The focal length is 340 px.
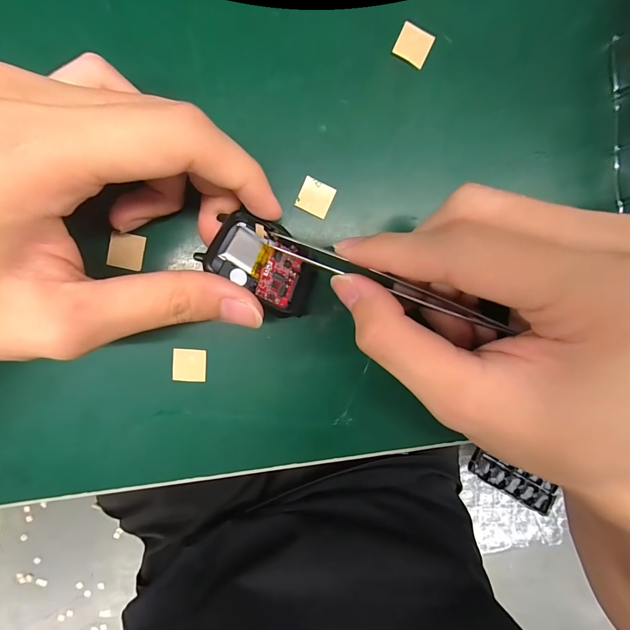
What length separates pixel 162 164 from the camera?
99mm

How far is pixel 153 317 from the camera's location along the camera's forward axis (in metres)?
0.117

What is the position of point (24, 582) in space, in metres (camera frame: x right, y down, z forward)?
(-0.794, 0.729, 0.910)

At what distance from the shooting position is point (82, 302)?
106 millimetres

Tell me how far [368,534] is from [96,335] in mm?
310

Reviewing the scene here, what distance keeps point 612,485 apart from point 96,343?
19.2 centimetres

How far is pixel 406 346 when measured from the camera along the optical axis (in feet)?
0.392

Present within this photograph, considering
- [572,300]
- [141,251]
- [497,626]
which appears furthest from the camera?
[497,626]

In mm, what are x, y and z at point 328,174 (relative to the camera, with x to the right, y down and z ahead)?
(6, -66, 157)

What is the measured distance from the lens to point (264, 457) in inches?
6.57

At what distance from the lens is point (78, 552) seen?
3.068 feet

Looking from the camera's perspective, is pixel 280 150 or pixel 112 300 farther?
pixel 280 150

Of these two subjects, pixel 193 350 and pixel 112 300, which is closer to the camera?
pixel 112 300

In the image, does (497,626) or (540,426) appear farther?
(497,626)

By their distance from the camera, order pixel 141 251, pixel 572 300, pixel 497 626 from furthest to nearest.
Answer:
pixel 497 626
pixel 141 251
pixel 572 300

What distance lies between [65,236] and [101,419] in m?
0.096

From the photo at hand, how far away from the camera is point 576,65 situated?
0.170 m

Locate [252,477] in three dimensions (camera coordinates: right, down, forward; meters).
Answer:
(-0.070, 0.180, 0.373)

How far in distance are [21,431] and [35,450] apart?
0.011 meters

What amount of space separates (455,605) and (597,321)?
0.284 meters

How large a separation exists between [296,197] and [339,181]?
22mm

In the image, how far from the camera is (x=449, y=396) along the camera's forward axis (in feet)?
0.379

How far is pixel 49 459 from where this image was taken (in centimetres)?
15.9
